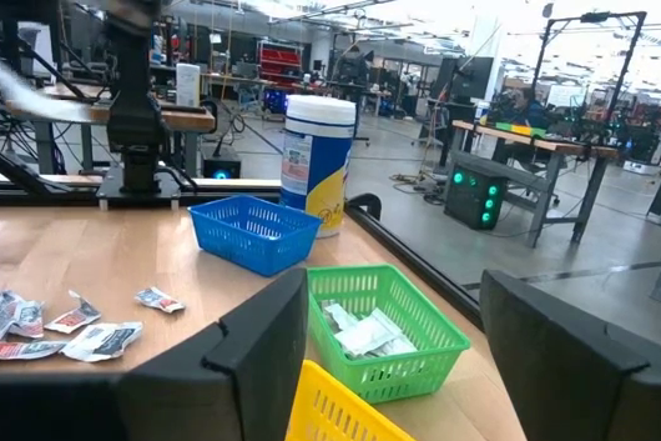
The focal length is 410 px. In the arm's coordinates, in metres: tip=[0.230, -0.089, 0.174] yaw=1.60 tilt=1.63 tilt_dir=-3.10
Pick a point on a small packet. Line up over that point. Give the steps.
Small packet: at (152, 297)
Going straight down, the gripper lands: below the image
Gap right in the image ~ -0.204 m
Gap up in the image ~ 0.302 m
Image right, in the arm's axes = (cos(yaw), sin(yaw)) = (cos(1.60), sin(1.60)) = (-0.029, 1.000)
Image up, in the arm's axes = (-sin(yaw), cos(yaw)) = (-1.000, -0.029)
Move = gap right * image right + gap up * image up = -0.204 * (-0.029, 1.000) + 0.302 * (-1.000, -0.029) = (-0.296, -0.213) m
Goal = tip + move = (0.230, -0.089) + (-0.296, -0.213) = (-0.066, -0.302) m
Length of the move = sqrt((-0.296)**2 + (-0.213)**2) = 0.365 m
Lined up before moving (within 0.02 m)? 0.365 >= 0.02, so no
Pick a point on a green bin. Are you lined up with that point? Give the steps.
Green bin: at (395, 376)
Going straight down, the gripper lands: below the image
Gap right in the image ~ 0.052 m
Gap up in the image ~ 0.189 m
Image right, in the arm's axes = (cos(yaw), sin(yaw)) = (cos(1.60), sin(1.60)) = (-0.029, 1.000)
Image up, in the arm's axes = (-sin(yaw), cos(yaw)) = (-1.000, -0.029)
Move = gap right * image right + gap up * image up = 0.052 * (-0.029, 1.000) + 0.189 * (-1.000, -0.029) = (-0.191, 0.047) m
Goal = tip + move = (0.230, -0.089) + (-0.191, 0.047) = (0.039, -0.042) m
Length of the move = sqrt((-0.191)**2 + 0.047**2) = 0.197 m
Lined up (within 0.02 m)? 0.197 >= 0.02, so no
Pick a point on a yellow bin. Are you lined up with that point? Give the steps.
Yellow bin: at (334, 422)
Going straight down, the gripper lands: below the image
Gap right in the image ~ 0.001 m
Gap up in the image ~ 0.117 m
Image right, in the arm's axes = (cos(yaw), sin(yaw)) = (cos(1.60), sin(1.60)) = (-0.029, 1.000)
Image up, in the arm's axes = (-sin(yaw), cos(yaw)) = (-1.000, -0.029)
Move = gap right * image right + gap up * image up = 0.001 * (-0.029, 1.000) + 0.117 * (-1.000, -0.029) = (-0.117, -0.002) m
Goal = tip + move = (0.230, -0.089) + (-0.117, -0.002) = (0.113, -0.091) m
Length of the move = sqrt((-0.117)**2 + (-0.002)**2) = 0.117 m
Lined up (within 0.02 m)? 0.117 >= 0.02, so no
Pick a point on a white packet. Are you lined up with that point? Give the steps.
White packet: at (99, 344)
Going straight down, the gripper lands: below the image
Gap right in the image ~ -0.210 m
Gap up in the image ~ 0.212 m
Image right, in the arm's axes = (cos(yaw), sin(yaw)) = (cos(1.60), sin(1.60)) = (-0.029, 1.000)
Image up, in the arm's axes = (-sin(yaw), cos(yaw)) = (-1.000, -0.029)
Move = gap right * image right + gap up * image up = -0.210 * (-0.029, 1.000) + 0.212 * (-1.000, -0.029) = (-0.206, -0.216) m
Goal = tip + move = (0.230, -0.089) + (-0.206, -0.216) = (0.024, -0.305) m
Length of the move = sqrt((-0.206)**2 + (-0.216)**2) = 0.298 m
Lined up (within 0.02 m)? 0.298 >= 0.02, so no
